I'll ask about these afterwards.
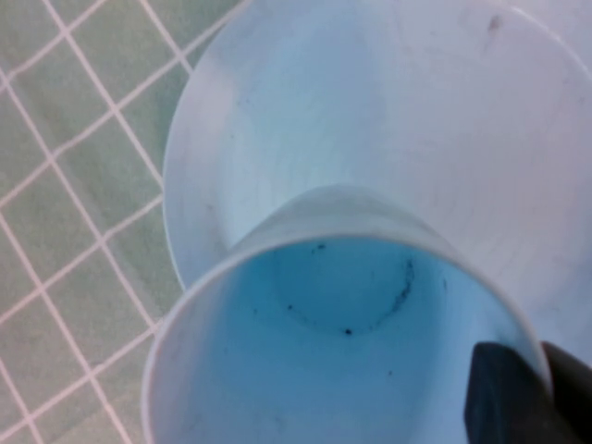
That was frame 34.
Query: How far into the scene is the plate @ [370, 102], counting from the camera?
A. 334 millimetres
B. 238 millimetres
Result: B
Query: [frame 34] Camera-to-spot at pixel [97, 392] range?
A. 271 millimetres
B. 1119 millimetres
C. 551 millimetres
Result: A
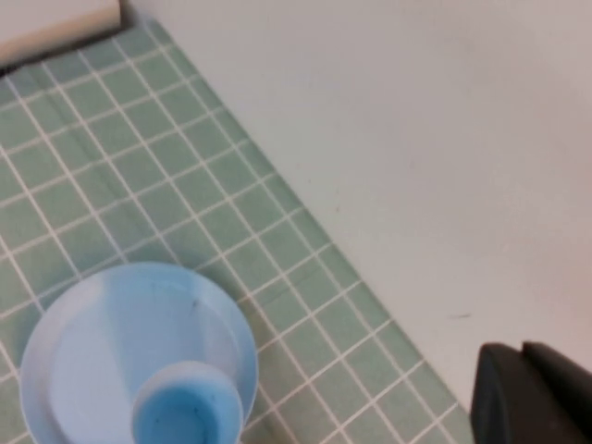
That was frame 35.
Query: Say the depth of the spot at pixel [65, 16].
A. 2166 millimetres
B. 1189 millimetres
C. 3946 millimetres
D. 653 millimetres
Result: D
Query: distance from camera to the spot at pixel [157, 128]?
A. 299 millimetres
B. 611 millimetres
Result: B
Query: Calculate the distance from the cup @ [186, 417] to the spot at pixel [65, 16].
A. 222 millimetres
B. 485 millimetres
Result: B
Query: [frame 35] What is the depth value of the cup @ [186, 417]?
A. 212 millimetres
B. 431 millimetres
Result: B
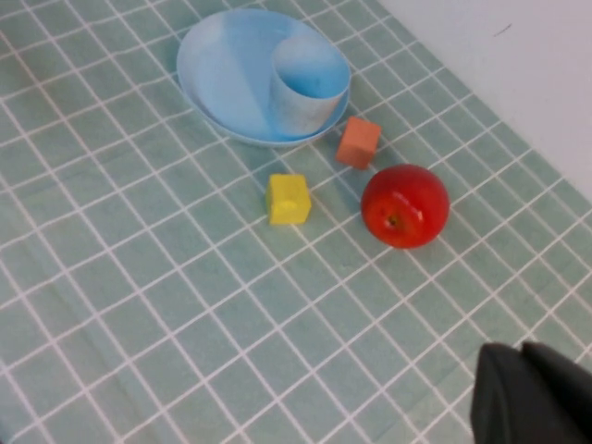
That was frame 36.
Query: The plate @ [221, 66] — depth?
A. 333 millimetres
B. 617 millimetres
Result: B
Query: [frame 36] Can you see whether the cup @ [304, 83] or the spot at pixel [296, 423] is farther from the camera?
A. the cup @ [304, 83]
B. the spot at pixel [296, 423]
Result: A
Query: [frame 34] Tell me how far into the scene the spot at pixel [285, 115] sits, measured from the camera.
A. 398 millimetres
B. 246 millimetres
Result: B
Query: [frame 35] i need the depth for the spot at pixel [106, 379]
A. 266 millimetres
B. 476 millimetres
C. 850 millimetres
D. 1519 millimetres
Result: B
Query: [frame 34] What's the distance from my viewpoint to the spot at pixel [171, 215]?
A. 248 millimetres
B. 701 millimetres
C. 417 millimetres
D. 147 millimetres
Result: A
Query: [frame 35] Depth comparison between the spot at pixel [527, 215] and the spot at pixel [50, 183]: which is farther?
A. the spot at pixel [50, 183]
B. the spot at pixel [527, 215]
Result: A
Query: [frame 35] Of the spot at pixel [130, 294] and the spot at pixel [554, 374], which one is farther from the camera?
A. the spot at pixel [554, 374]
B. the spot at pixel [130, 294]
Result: B
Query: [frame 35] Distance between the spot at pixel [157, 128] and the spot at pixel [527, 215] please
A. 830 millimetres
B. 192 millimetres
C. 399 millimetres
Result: C
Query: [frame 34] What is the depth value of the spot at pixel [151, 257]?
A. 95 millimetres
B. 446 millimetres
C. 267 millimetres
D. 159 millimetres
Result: C
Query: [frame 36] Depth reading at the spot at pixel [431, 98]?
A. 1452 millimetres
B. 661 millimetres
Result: B
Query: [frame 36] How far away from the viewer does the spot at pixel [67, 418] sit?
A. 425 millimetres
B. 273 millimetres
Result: A
